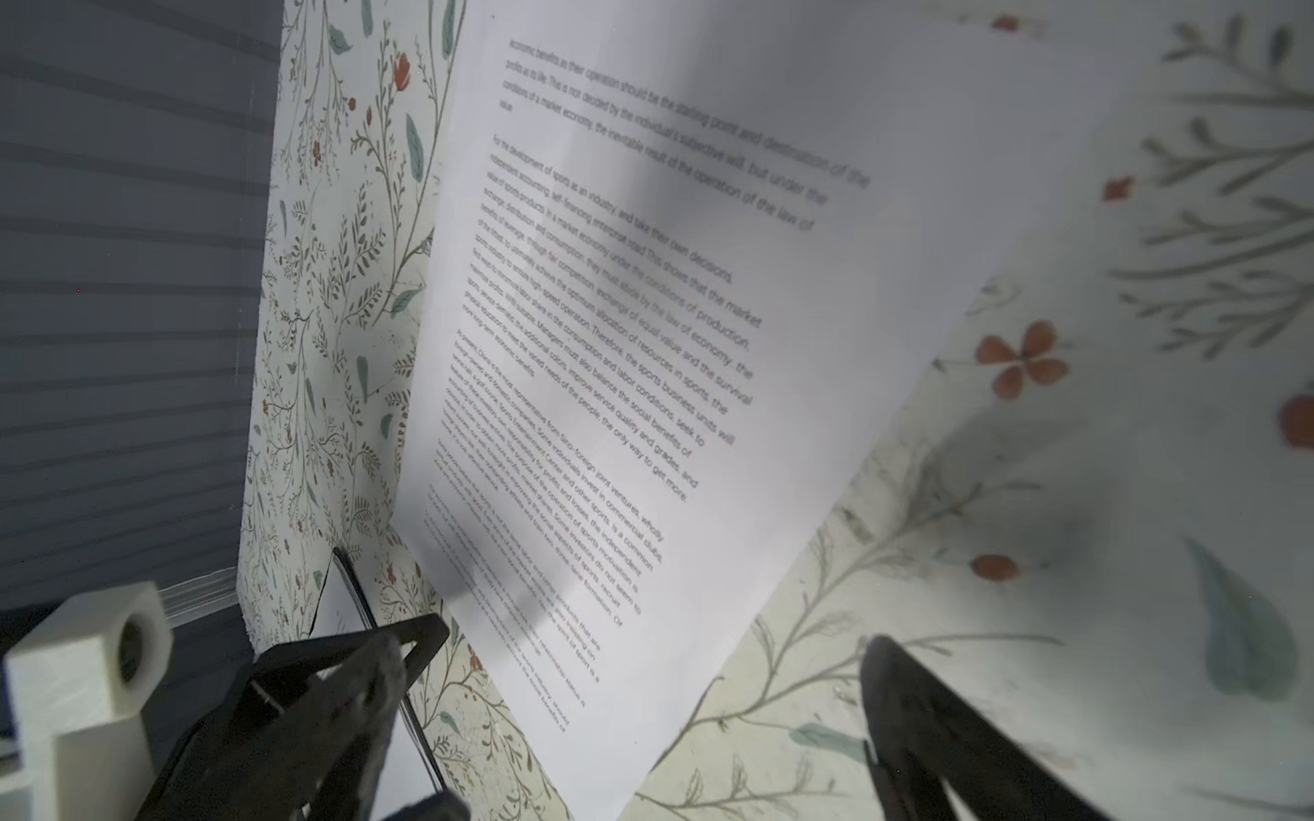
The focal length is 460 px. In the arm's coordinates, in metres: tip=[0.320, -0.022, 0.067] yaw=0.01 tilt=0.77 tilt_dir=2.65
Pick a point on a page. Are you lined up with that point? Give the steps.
Page: at (640, 320)
Spot straight below the gripper: (754, 559)
Offset right in the picture ≈ -0.041 m
Offset up in the picture ≈ 0.067 m
Picture right, in the arm's axes = (cos(yaw), sin(yaw)) = (cos(0.01), sin(0.01)) = (1.000, 0.010)
Picture up, in the arm's axes = (-sin(yaw), cos(yaw)) = (-0.010, 1.000)
Move = offset right × picture right + offset up × picture up = -0.041 × (1.000, 0.010) + 0.067 × (-0.010, 1.000) = (-0.042, 0.067) m
New position = tip + move = (0.320, -0.022) + (-0.042, 0.067) = (0.278, 0.045) m
Distance to move = √((-0.042)² + 0.067²) = 0.079 m
Lined up (within 0.02 m)? 0.079 ≥ 0.02, so no
